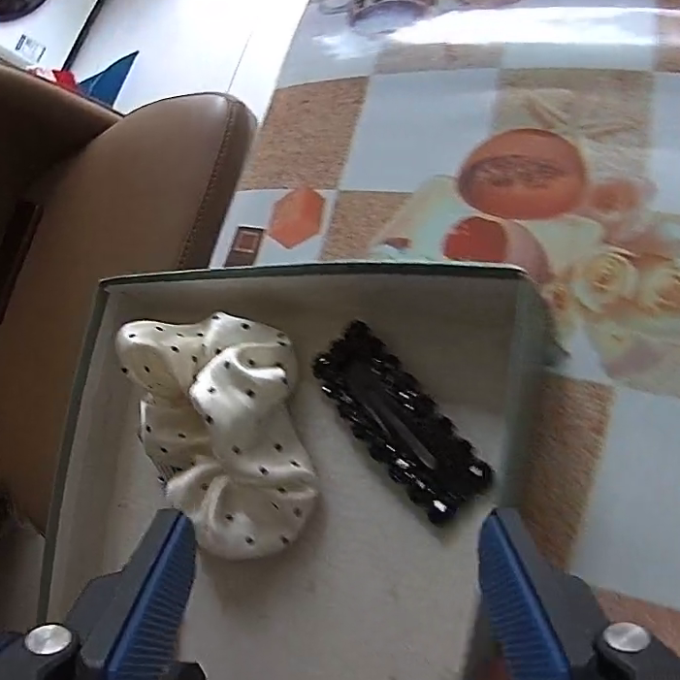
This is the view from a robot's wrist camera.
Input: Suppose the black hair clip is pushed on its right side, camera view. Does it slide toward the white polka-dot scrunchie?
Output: yes
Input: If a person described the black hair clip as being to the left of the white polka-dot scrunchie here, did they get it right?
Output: no
